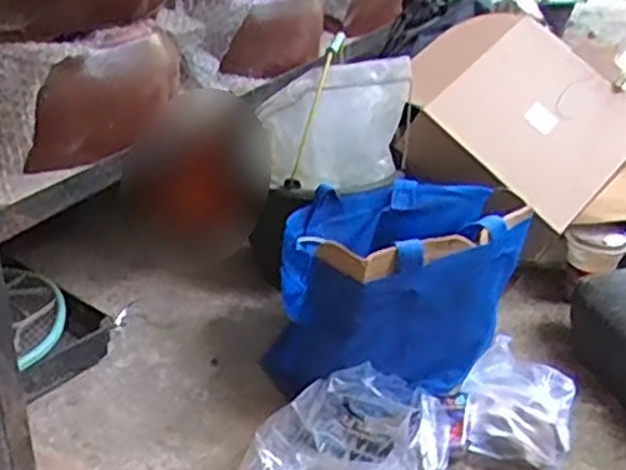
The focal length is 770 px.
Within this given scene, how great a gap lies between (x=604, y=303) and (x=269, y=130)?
1.668ft

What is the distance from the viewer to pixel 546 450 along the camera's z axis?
0.861 m

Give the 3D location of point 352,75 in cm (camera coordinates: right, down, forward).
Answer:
(5.6, -22.5, 109.0)

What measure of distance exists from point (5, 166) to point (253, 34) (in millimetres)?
531

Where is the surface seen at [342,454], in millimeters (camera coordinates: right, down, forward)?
(34, 249, 877)

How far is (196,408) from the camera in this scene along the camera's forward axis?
961mm

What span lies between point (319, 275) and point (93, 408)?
33.0 cm

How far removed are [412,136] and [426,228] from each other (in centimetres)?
22.4

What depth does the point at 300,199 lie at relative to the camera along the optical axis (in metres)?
1.087

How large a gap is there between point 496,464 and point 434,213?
32.1 centimetres

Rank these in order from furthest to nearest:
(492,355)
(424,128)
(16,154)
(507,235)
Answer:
(424,128), (492,355), (507,235), (16,154)

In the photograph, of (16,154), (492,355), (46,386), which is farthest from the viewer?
(492,355)

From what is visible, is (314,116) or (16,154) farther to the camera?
(314,116)

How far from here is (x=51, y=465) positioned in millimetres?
794

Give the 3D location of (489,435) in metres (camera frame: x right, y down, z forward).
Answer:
(0.201, 0.229, 0.885)

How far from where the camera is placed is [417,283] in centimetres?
85.2

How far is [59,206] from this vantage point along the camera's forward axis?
720 millimetres

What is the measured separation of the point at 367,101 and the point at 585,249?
39.1 cm

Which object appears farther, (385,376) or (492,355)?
(492,355)

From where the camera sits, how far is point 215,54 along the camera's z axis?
1.044 metres

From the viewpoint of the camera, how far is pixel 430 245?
2.712 ft

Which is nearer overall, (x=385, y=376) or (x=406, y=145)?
(x=385, y=376)

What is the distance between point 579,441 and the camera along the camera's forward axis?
91.7cm
